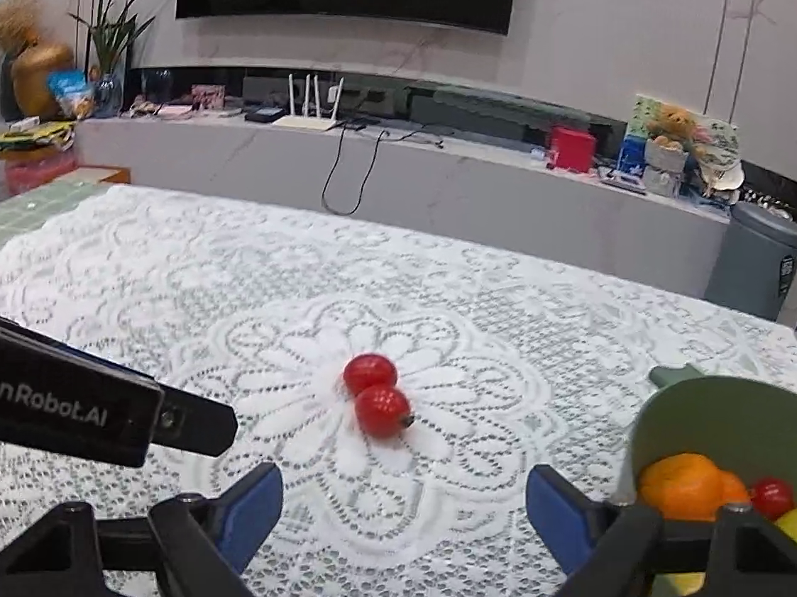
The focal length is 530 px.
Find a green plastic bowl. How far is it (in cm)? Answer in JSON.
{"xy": [754, 427], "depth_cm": 24.7}
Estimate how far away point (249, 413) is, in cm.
30.5
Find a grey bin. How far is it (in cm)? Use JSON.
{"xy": [762, 248], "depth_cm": 119.3}
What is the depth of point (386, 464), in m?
0.285
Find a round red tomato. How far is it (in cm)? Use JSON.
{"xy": [368, 370], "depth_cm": 31.9}
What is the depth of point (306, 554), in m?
0.229
